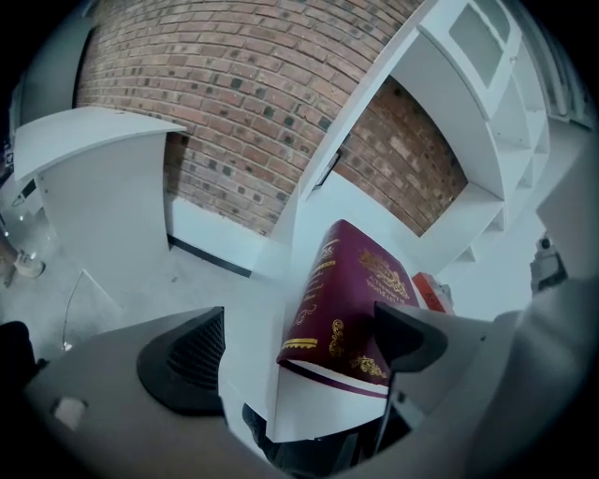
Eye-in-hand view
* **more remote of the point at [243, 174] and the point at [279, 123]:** The point at [243, 174].
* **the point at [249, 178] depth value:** 0.572 meters.
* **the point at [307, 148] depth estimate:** 0.519 meters.
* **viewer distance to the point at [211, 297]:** 0.708 meters.
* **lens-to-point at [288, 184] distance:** 0.602 meters.
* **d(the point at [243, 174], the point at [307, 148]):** 0.291 meters.
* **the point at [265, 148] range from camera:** 0.507 meters.
